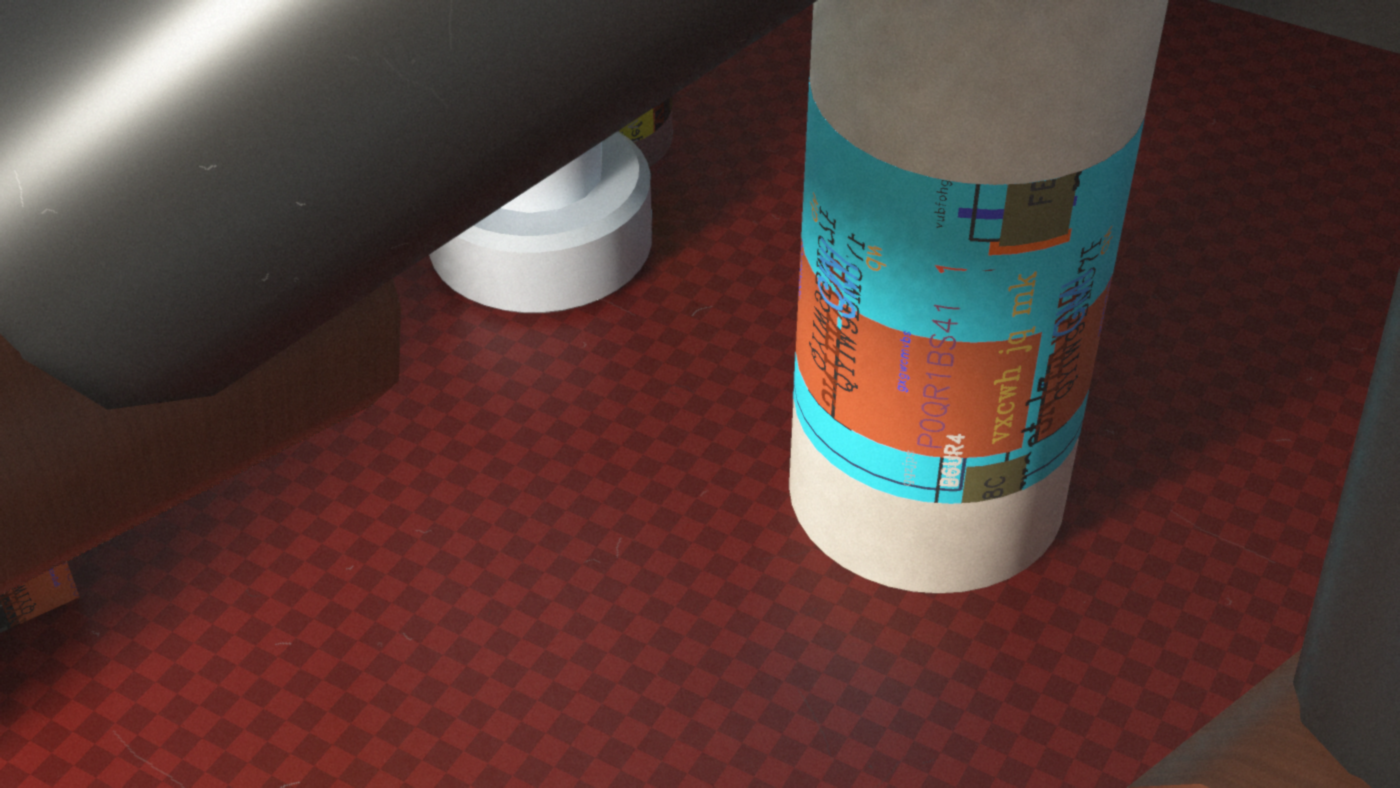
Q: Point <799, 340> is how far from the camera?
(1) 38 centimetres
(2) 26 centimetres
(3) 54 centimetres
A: (3)
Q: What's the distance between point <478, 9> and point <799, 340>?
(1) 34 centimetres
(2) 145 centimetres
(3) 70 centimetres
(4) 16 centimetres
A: (1)
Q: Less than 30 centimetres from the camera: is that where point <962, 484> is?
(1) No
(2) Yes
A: (1)
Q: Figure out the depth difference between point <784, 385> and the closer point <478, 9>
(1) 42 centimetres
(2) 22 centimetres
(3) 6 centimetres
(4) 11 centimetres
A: (1)
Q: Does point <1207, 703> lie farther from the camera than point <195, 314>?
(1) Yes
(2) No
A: (1)
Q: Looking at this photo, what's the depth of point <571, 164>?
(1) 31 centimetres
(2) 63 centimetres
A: (2)
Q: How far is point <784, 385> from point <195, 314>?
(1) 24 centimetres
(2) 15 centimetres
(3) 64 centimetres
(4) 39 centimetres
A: (4)
